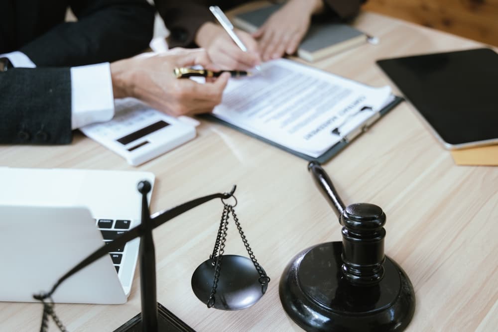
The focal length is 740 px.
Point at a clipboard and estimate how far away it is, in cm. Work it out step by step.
Pixel: (327, 152)
Opposite edges: (200, 116), (402, 100)
Span in the image = sqrt((402 - 200)**2 + (116 - 100)**2) = 203 px
Physical span ~ 29.2 cm
Depth = focal length * physical span / span in the image = 740 * 29.2 / 203 = 106.4 cm
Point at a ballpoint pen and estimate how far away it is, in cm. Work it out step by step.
Pixel: (206, 73)
Opposite edges: (173, 72), (251, 74)
Span in the image = sqrt((251 - 173)**2 + (74 - 72)**2) = 78 px
Physical span ~ 11.9 cm
Depth = focal length * physical span / span in the image = 740 * 11.9 / 78 = 112.9 cm
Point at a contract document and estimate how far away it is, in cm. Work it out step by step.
Pixel: (301, 106)
Opposite edges: (218, 105), (390, 102)
Span in the image = sqrt((390 - 218)**2 + (105 - 102)**2) = 172 px
Physical span ~ 26.4 cm
Depth = focal length * physical span / span in the image = 740 * 26.4 / 172 = 113.6 cm
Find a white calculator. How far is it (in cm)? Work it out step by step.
Pixel: (140, 132)
Opposite edges: (80, 129), (194, 135)
Span in the image = sqrt((194 - 80)**2 + (135 - 129)**2) = 114 px
Physical span ~ 16.7 cm
Depth = focal length * physical span / span in the image = 740 * 16.7 / 114 = 108.4 cm
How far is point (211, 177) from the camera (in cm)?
100.9
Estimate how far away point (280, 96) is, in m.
1.172
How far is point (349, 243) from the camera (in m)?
0.797
